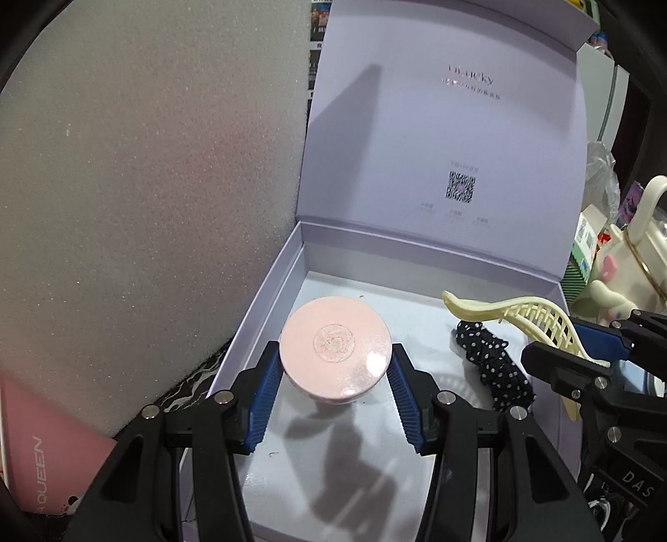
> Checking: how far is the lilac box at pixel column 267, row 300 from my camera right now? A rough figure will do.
It's roughly 160 millimetres from the lens.
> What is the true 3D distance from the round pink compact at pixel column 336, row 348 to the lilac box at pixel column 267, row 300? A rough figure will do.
Just about 69 millimetres.
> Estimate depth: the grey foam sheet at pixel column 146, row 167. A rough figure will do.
About 79 millimetres from the camera.
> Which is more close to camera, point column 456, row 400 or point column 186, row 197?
Point column 456, row 400 sits closer.
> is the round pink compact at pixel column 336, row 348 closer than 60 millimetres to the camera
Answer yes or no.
No.
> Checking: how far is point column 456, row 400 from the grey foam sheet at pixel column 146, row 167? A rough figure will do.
They're about 150 millimetres apart.
